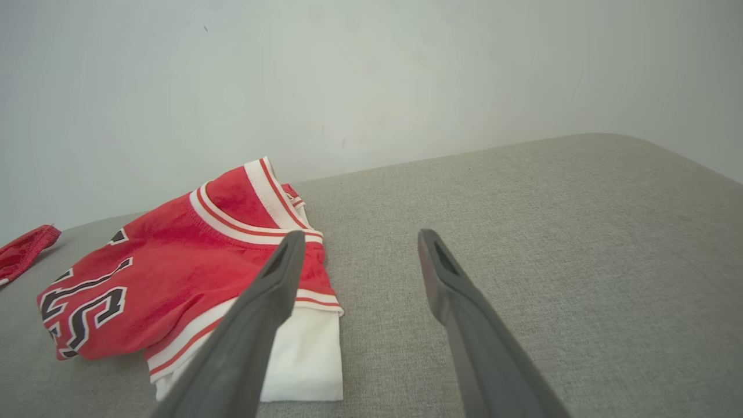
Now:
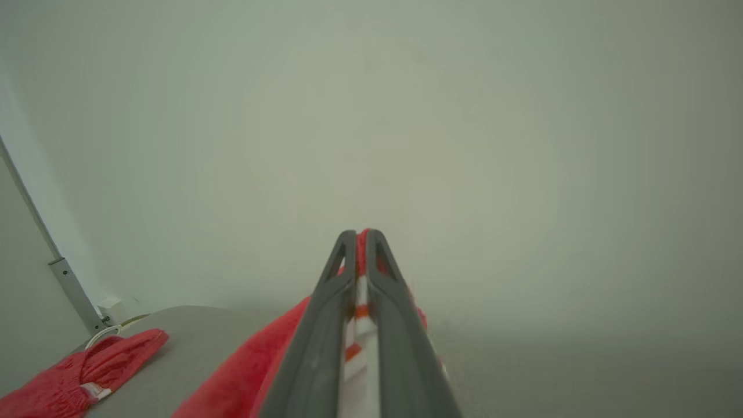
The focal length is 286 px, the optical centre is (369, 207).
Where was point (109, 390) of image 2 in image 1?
[7, 279]
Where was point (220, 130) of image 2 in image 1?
[62, 20]
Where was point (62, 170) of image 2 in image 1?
out of view
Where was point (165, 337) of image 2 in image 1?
[55, 231]
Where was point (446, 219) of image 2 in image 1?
[321, 74]
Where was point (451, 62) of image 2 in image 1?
out of view
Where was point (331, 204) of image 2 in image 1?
[209, 82]
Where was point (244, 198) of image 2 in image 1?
[111, 97]
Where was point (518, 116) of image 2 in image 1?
out of view
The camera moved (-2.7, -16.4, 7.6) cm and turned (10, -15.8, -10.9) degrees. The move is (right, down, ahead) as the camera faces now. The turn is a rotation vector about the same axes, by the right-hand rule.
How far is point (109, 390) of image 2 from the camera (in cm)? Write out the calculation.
Same point in image 1: (7, 279)
Lens distortion: too large to triangulate
Estimated depth ~ 36.1 cm
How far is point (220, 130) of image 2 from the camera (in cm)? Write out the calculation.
Same point in image 1: (62, 20)
Lens distortion: too large to triangulate
Estimated depth ~ 56.0 cm
